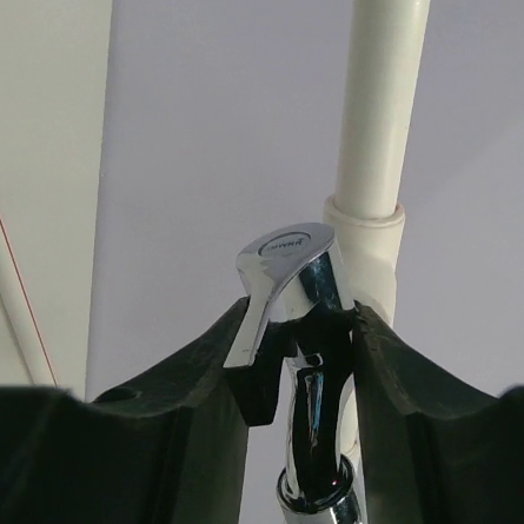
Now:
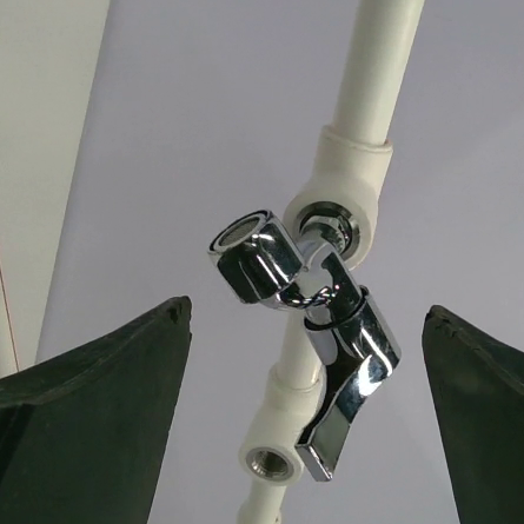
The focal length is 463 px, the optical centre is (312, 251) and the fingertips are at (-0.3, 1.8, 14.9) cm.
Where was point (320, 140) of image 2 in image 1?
[324, 217]
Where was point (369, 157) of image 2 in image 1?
[379, 232]
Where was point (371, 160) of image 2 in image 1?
[382, 235]
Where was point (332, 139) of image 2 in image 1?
[336, 217]
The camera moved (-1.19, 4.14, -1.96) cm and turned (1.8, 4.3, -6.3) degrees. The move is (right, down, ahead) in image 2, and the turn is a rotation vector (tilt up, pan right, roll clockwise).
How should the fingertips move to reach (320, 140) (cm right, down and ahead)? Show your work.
Match in image 1: (324, 217)
Lens distortion: small
Without the rotation = (324, 217) rotated by (-1.8, -4.3, 6.3) degrees = (292, 231)
Disparity in y = 231 - 140 = 91 px
Pixels from centre = 231 - 251 = -20 px
Depth = (focal length * move down - pixels from centre * move ahead) / disparity = (463 * 4.14 - (-20) * (-1.96)) / 91 = (1916.82 - 39.2) / 91 = 1877.62 / 91 = 20.6 cm
Right of the camera = (x - centre x) * depth / focal length = (320 - 312) * 20.6 / 463 = 0.4 cm
Down from the camera = (y - centre y) * depth / focal length = (140 - 251) * 20.6 / 463 = -4.9 cm
Offset = (right, down, depth) - fingertips = (0.4, -4.9, 20.6) - (-0.3, 1.8, 14.9) = (0.7, -6.7, 5.7) cm
If I closed now, would that point be between the fingertips? no
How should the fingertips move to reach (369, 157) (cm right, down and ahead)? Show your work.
Match in image 1: (379, 232)
Lens distortion: small
Without the rotation = (379, 232) rotated by (-1.8, -4.3, 6.3) degrees = (345, 252)
Disparity in y = 252 - 157 = 95 px
Pixels from centre = 252 - 251 = 1 px
Depth = (focal length * move down - pixels from centre * move ahead) / disparity = (463 * 4.14 - 1 * (-1.96)) / 95 = (1916.82 - (-1.96)) / 95 = 1918.78 / 95 = 20.2 cm
Right of the camera = (x - centre x) * depth / focal length = (369 - 312) * 20.2 / 463 = 2.5 cm
Down from the camera = (y - centre y) * depth / focal length = (157 - 251) * 20.2 / 463 = -4.1 cm
Offset = (right, down, depth) - fingertips = (2.5, -4.1, 20.2) - (-0.3, 1.8, 14.9) = (2.8, -5.9, 5.3) cm
If I closed now, would that point be between the fingertips? no
